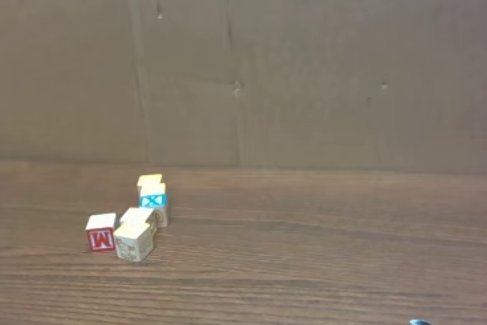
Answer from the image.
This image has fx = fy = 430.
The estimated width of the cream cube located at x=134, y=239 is 0.04 m.
